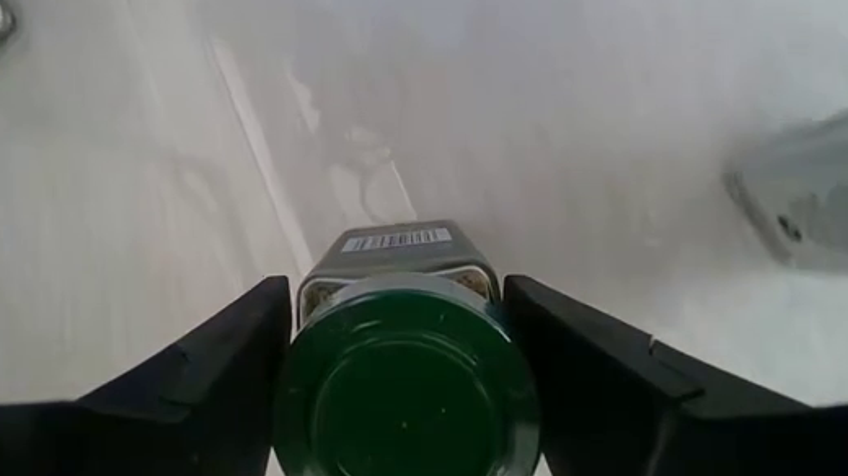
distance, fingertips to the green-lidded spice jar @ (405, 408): 3.1 cm
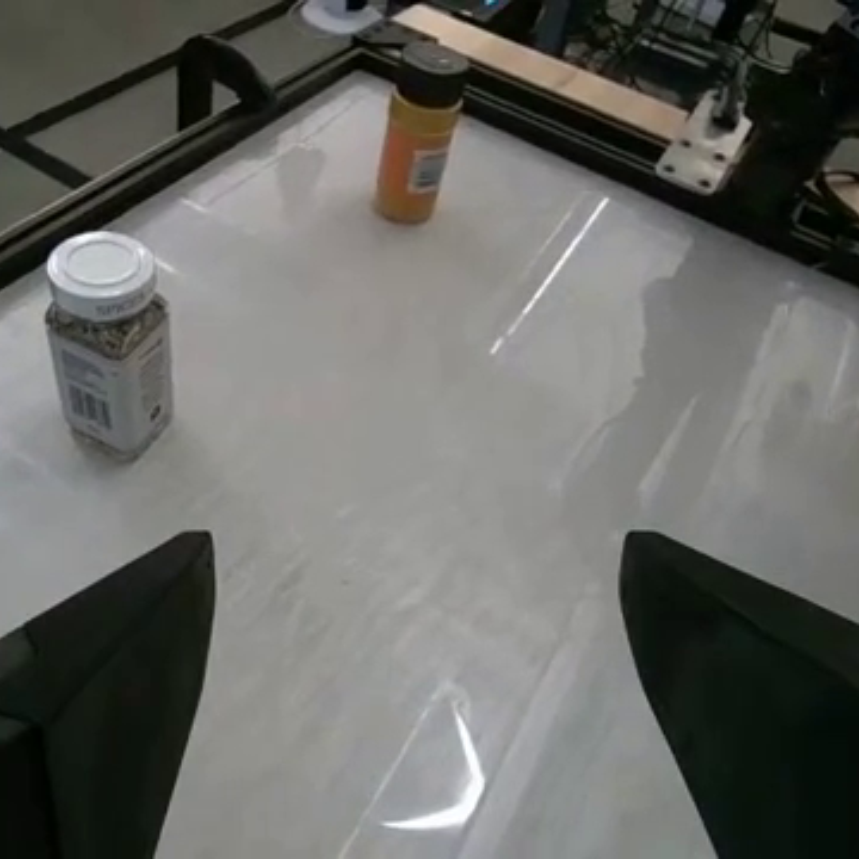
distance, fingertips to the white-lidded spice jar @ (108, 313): 25.2 cm
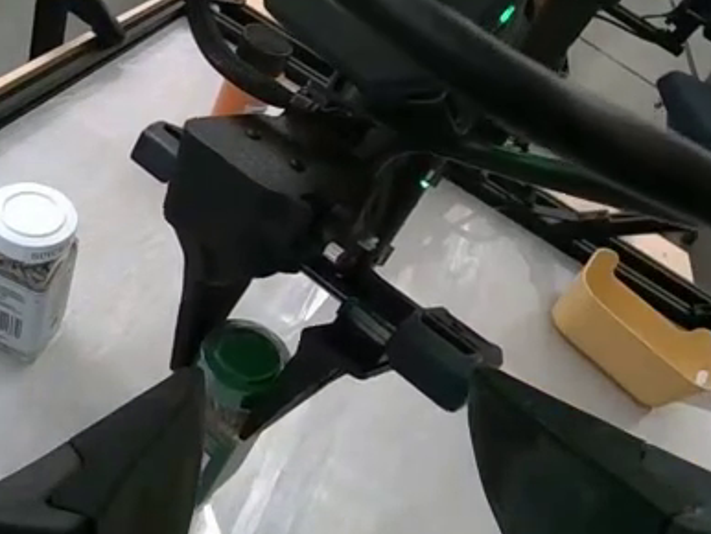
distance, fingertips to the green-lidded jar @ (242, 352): 16.6 cm
